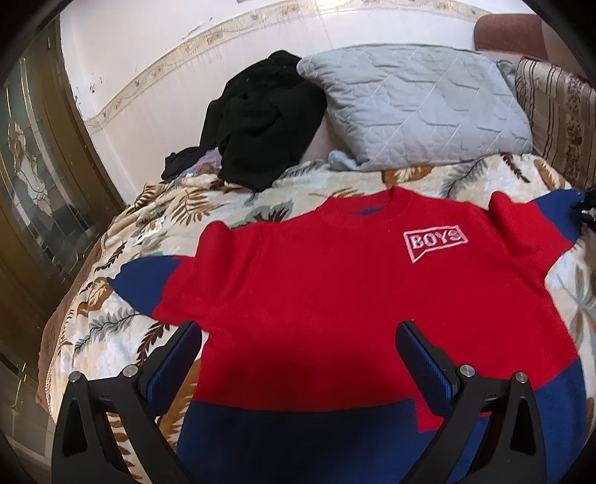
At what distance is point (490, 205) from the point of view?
24.1cm

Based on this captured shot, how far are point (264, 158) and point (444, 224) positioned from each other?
0.41 metres

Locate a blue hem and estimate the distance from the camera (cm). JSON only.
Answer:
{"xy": [298, 439], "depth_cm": 13.7}

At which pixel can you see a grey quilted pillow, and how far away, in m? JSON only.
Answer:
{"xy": [417, 101], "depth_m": 0.344}

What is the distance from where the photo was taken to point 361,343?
0.19 metres

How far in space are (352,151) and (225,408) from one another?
479 millimetres

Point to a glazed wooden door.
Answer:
[33, 186]

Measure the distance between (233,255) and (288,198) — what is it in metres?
0.18

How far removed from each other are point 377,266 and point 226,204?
37.6cm

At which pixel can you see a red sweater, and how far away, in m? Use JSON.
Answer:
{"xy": [317, 283], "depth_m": 0.255}

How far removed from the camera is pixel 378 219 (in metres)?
0.31

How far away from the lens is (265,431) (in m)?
0.15

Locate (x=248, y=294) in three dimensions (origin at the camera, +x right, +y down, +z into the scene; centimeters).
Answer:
(-5.7, 4.5, 26.5)

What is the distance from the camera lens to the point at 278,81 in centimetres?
55.4

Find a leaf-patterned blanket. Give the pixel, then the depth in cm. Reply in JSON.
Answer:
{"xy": [122, 328], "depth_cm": 27.7}

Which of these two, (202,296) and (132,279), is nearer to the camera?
(202,296)

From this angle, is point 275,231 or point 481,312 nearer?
point 481,312

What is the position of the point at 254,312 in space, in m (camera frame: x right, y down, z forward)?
(-0.047, 0.062, 0.244)

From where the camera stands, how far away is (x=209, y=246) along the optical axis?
28.9 centimetres

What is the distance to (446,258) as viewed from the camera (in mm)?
228

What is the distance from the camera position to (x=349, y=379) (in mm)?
168

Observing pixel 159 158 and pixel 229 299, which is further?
pixel 159 158
